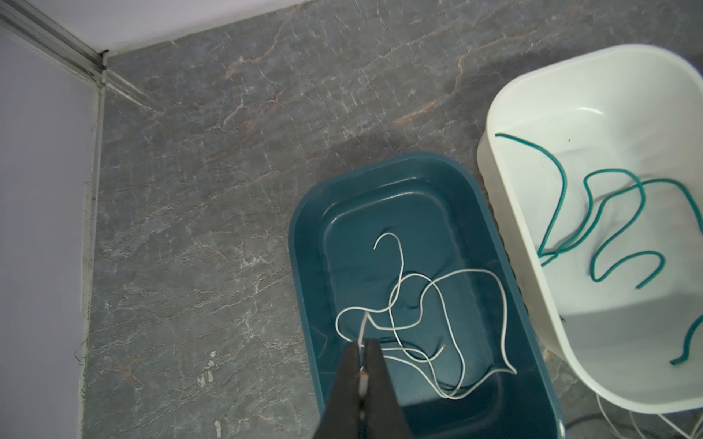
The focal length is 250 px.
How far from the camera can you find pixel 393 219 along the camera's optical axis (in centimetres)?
26.3

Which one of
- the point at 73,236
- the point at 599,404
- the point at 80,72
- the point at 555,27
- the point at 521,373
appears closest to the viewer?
the point at 521,373

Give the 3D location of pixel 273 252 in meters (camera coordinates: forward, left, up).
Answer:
(0.283, 0.094, -0.039)

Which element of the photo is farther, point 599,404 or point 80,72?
point 80,72

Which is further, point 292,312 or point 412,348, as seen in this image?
point 292,312

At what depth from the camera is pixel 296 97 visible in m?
0.314

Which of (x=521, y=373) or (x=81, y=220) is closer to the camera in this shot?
(x=521, y=373)

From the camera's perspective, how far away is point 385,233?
261mm

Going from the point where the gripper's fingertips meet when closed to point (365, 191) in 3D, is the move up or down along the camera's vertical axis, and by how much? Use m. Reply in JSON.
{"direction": "up", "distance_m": 0.074}

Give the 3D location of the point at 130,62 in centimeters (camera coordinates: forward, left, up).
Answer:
(36.5, 33.4, 21.3)

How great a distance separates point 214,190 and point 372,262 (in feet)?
0.702

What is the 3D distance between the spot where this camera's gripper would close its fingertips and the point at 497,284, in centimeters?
15.5

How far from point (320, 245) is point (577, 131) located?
0.942ft

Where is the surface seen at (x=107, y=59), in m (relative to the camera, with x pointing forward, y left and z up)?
(0.387, 0.390, 0.230)

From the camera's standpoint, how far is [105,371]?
11.31 inches

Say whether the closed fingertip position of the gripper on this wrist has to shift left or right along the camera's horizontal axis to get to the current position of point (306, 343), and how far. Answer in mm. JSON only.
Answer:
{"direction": "left", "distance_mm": 38}

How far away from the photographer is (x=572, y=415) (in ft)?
0.716

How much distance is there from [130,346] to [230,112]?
29.0 centimetres

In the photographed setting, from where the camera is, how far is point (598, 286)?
23.0 cm

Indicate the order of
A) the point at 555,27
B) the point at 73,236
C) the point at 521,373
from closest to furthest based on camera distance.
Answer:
the point at 521,373 → the point at 555,27 → the point at 73,236

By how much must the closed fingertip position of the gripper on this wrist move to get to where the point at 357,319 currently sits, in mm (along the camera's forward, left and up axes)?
(157, -2, -47)

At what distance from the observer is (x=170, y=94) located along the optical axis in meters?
0.344

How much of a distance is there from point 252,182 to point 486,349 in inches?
11.88

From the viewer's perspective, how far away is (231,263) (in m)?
0.288

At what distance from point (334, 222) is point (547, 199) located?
0.217 meters

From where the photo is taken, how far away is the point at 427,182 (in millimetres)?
247

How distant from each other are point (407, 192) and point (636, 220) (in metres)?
0.214
